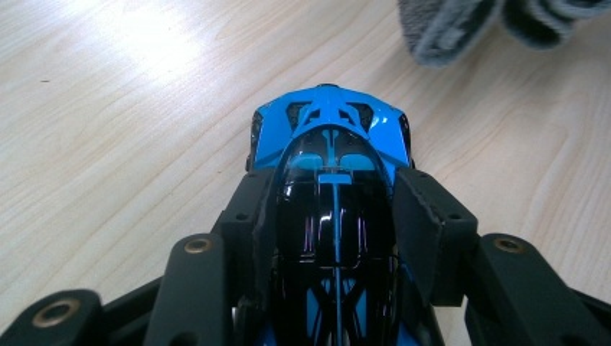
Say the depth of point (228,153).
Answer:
15.3 cm
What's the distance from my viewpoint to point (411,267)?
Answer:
8.2 cm
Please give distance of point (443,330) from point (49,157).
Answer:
19.1 cm
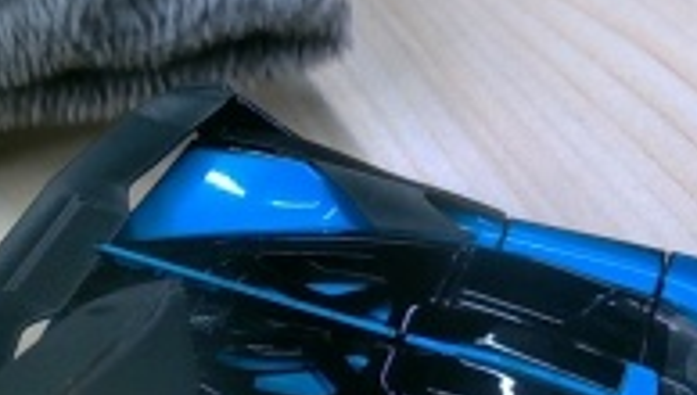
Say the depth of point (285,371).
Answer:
10.0 cm
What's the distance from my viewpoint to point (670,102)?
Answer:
16.1 cm
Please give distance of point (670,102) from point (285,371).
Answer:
10.7 cm
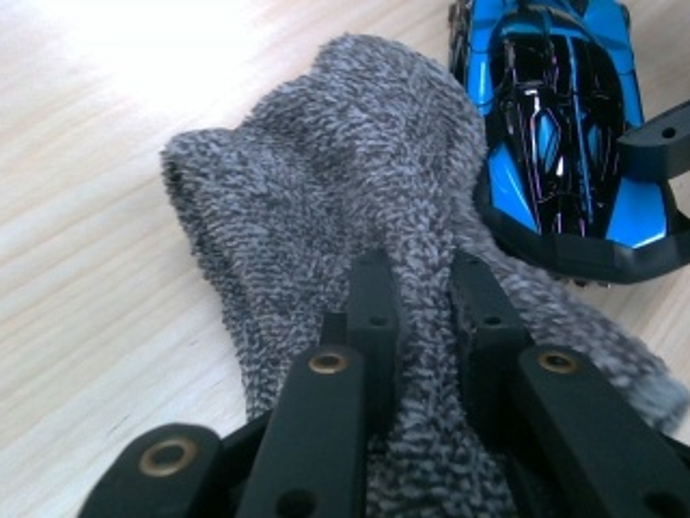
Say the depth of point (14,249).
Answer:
15.0 cm
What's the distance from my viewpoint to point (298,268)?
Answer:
10.8 cm
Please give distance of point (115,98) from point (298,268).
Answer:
12.0 cm
